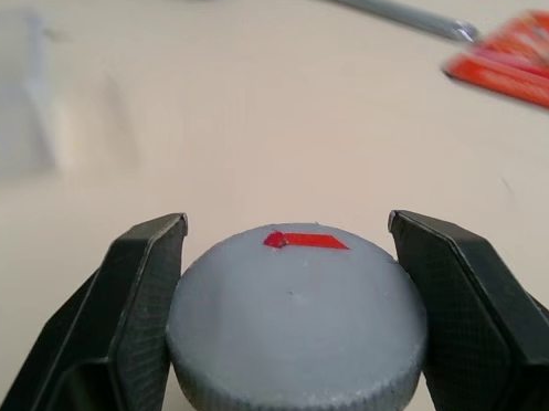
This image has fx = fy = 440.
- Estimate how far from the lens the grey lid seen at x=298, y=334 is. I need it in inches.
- 2.8 inches.
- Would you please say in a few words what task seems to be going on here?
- Gripping or turning a round cap
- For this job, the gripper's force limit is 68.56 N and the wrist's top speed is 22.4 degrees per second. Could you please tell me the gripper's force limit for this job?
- 68.56 N
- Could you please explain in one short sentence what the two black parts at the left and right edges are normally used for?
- They are normally used for grasping and holding objects.
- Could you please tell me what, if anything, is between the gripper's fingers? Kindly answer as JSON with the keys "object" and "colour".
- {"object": "round cap with a ridged edge", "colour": "grey"}
